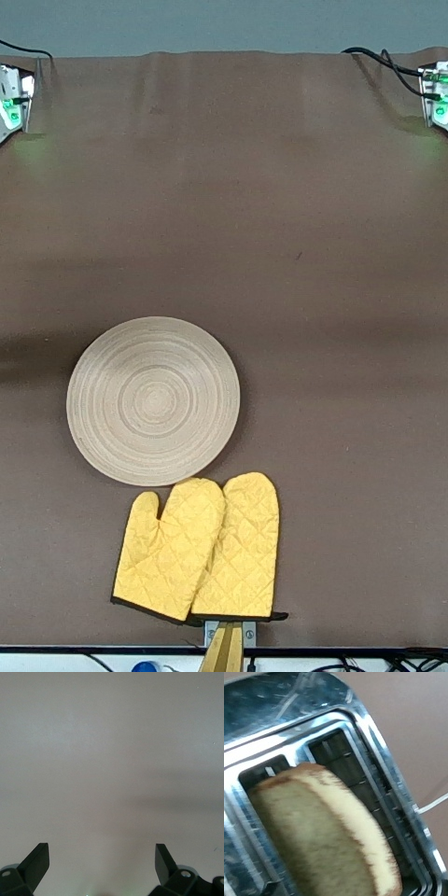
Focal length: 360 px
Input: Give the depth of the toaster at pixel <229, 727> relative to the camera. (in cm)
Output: 21.8
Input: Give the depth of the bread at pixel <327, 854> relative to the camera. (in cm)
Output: 20.2
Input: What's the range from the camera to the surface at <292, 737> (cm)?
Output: 23.8
